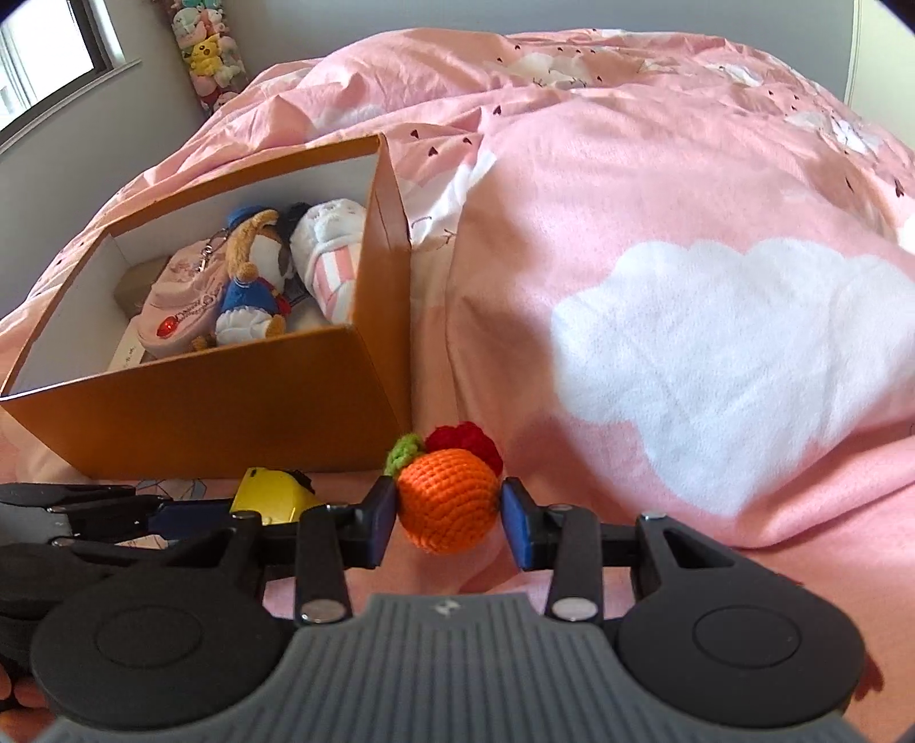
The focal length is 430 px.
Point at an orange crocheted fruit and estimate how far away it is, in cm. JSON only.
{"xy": [449, 491], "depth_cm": 13.0}
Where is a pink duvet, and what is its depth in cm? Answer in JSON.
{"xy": [665, 246], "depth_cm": 15.4}
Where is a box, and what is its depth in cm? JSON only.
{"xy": [319, 398], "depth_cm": 18.5}
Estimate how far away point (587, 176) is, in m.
0.22
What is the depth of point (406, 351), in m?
0.27
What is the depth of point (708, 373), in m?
0.13
